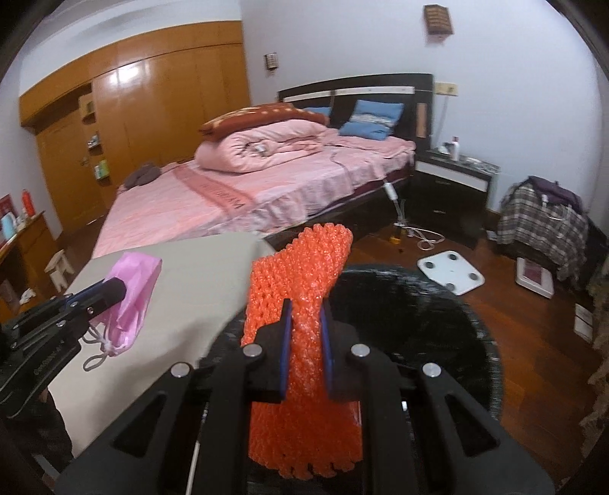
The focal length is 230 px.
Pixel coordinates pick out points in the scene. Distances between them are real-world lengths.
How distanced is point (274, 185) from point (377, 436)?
3.243ft

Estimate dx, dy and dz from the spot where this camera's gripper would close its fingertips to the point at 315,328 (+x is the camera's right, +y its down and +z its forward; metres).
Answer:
(0.003, -0.001, -0.028)

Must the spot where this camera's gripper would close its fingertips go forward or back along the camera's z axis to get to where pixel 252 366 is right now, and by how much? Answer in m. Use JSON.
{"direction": "back", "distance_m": 0.059}

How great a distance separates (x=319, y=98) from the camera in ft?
6.367

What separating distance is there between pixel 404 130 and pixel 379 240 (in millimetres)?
855

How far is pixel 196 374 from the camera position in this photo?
0.216ft

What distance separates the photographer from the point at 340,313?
1.147ft

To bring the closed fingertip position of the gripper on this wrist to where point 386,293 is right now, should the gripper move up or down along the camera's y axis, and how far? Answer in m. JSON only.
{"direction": "down", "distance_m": 0.025}

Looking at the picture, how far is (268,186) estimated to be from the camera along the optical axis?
951 millimetres

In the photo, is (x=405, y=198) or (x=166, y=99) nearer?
(x=405, y=198)

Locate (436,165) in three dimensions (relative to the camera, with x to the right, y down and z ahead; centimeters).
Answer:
(74.3, -47.8, 111.0)

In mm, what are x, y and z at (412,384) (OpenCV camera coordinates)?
(35, 45, 62)

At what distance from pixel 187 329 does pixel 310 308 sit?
0.268m

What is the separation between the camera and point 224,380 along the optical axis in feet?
0.199

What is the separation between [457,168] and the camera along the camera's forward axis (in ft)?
3.316

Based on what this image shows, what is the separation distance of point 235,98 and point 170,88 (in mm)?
1010

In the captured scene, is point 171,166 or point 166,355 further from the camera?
point 171,166

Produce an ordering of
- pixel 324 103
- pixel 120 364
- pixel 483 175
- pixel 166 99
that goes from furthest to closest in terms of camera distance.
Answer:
1. pixel 166 99
2. pixel 324 103
3. pixel 483 175
4. pixel 120 364

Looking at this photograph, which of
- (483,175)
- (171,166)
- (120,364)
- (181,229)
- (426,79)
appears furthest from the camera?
(171,166)

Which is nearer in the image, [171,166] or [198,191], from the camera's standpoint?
[198,191]

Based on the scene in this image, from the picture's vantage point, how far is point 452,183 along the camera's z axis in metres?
1.074

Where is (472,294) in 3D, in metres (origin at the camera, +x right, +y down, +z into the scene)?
(0.770, 0.205, 0.863)

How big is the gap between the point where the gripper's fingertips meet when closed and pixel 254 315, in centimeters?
3.5

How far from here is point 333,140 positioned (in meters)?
1.533

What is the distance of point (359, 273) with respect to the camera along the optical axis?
0.325m

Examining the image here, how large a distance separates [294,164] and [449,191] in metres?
0.881

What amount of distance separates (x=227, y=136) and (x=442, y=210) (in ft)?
4.145
